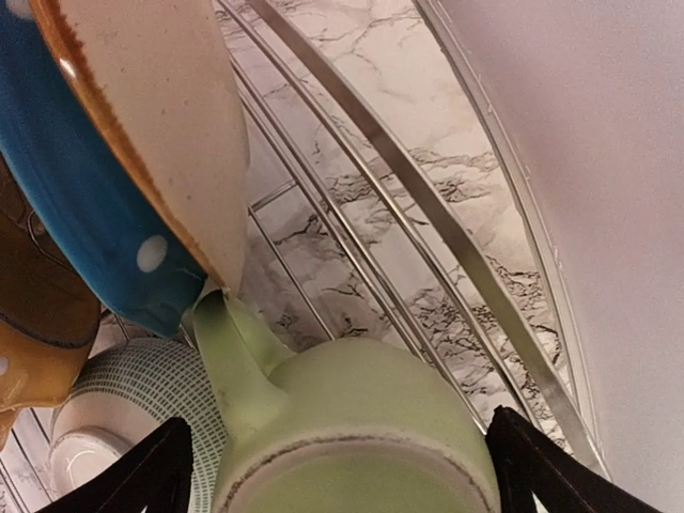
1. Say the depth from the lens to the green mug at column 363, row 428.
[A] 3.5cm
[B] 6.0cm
B
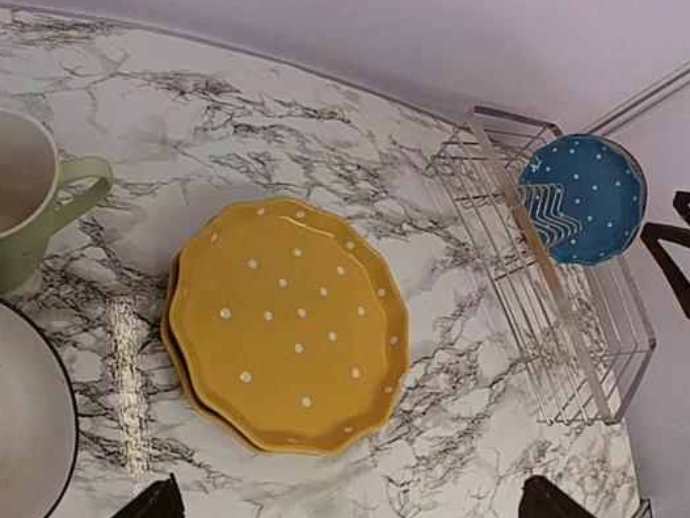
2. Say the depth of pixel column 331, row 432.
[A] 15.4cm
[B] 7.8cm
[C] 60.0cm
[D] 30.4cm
D
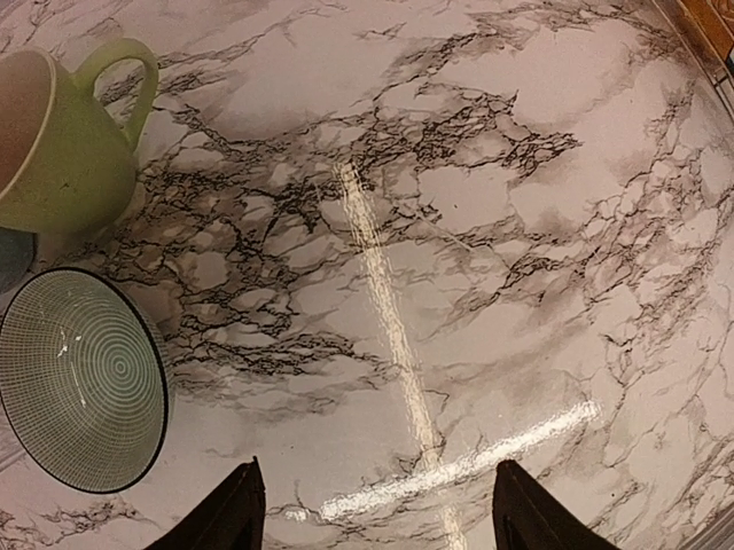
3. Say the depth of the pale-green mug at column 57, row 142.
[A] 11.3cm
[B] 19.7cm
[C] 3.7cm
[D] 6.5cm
A
